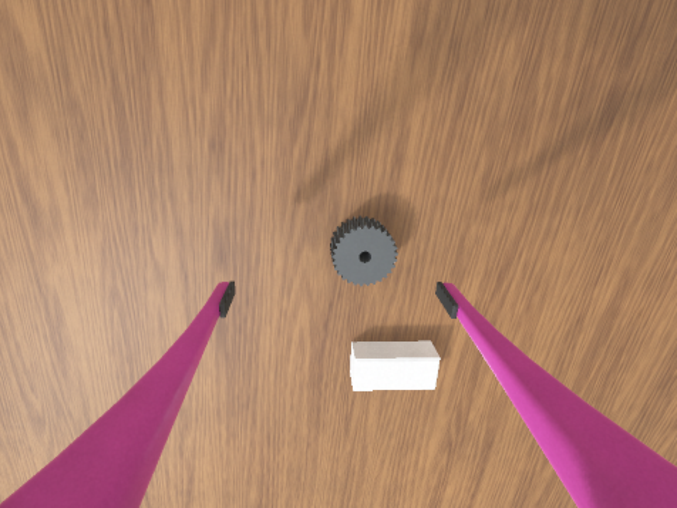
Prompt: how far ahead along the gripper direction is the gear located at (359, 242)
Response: Approximately 2.4 cm.

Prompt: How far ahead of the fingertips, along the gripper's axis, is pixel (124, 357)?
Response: Approximately 3.6 cm.

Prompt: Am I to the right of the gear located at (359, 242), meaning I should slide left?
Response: Nope

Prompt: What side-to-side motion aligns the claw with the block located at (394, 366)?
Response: Roughly 3.6 cm right for the block located at (394, 366).

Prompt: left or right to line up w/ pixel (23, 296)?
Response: Hmm, left.

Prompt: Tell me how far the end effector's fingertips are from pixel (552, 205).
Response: The gap is 12.7 cm.

